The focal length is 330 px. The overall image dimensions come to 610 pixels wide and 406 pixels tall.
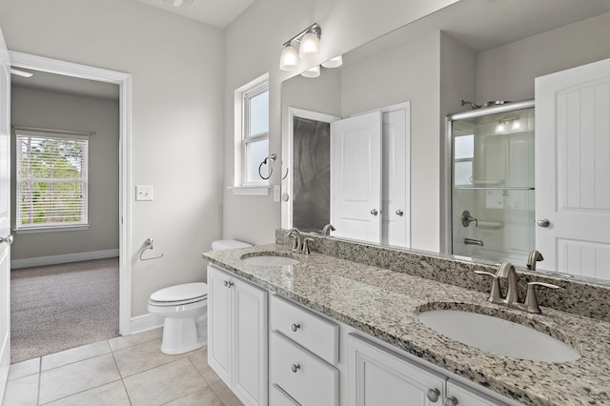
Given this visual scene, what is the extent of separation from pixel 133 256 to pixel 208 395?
1312 mm

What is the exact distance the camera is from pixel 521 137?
106 cm

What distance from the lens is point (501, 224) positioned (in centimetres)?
114

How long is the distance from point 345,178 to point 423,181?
0.47 metres

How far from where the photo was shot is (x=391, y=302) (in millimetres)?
1073

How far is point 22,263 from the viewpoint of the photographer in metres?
4.75

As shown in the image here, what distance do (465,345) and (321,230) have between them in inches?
47.4

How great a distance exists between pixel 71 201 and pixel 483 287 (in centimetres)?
594

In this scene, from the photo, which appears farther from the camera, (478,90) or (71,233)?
(71,233)

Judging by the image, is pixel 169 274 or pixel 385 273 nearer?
pixel 385 273

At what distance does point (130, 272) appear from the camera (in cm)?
264

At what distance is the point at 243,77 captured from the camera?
2785 mm

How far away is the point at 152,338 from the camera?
2.57m

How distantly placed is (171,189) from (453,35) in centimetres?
238

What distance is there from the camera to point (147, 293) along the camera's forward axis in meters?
2.72

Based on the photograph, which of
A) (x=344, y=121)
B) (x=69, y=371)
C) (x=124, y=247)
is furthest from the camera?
(x=124, y=247)

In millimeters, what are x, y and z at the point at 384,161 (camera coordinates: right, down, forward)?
(365, -190, 1507)

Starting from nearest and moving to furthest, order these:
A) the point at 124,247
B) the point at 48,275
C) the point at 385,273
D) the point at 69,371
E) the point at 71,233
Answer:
the point at 385,273, the point at 69,371, the point at 124,247, the point at 48,275, the point at 71,233

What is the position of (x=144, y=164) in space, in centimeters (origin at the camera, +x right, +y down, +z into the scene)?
(-131, -32, 268)

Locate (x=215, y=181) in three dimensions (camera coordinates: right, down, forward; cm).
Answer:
(-84, -20, 309)

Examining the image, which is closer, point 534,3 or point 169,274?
point 534,3

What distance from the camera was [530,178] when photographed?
104cm

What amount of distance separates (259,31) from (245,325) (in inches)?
85.2
